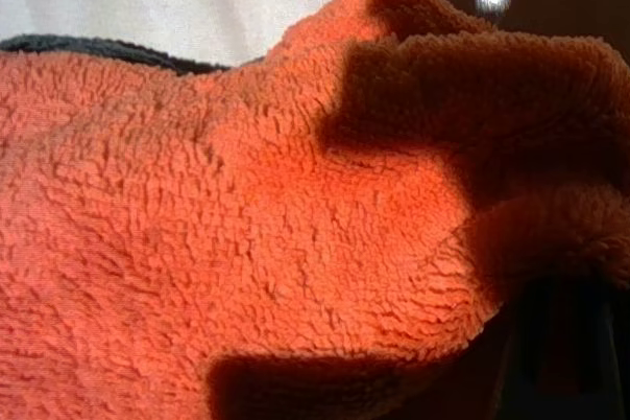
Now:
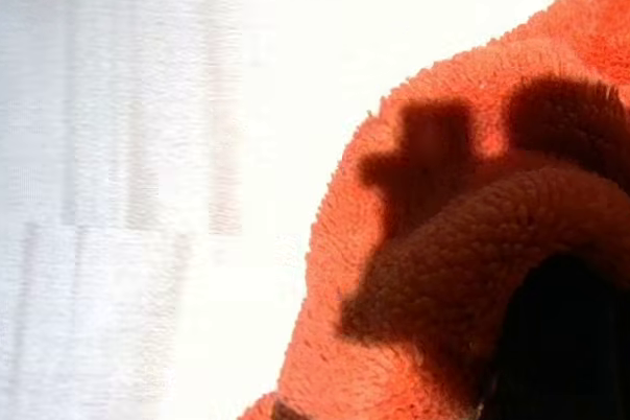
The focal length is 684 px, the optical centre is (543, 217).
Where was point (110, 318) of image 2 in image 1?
out of view
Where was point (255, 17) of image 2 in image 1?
out of view
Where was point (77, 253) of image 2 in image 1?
out of view
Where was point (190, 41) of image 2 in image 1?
out of view
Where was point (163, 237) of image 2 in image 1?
out of view
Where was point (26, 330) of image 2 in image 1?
out of view
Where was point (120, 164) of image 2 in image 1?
out of view
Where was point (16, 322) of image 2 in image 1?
out of view
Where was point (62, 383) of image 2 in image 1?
out of view
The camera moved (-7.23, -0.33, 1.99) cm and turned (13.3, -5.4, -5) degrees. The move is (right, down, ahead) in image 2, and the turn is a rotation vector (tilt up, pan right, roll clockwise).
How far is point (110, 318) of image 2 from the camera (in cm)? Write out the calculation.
Same point in image 1: out of view, so can't triangulate
Depth by eye ≈ 16.9 cm
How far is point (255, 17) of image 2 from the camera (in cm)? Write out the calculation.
Same point in image 1: out of view, so can't triangulate
Depth by eye ≈ 17.5 cm
